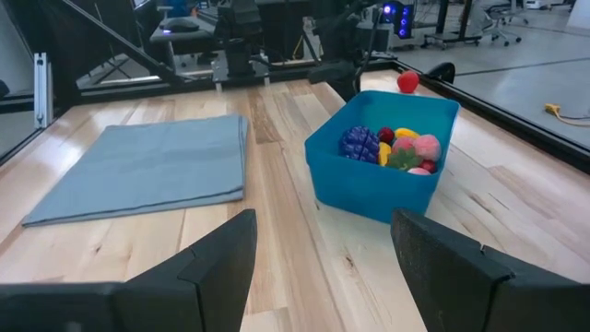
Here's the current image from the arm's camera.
Is the gap between the fingertips and the grey cloth at <162, 166> smaller than 20cm?
Options: No | Yes
Answer: No
Operator question: is the pink ball at <427, 144> to the gripper's left in this view?
Options: Yes | No
Answer: No
How far is it, along the gripper's heading, from the fingertips to the pink ball at <427, 144>?
Options: 22.6cm | 41.6cm
Answer: 22.6cm
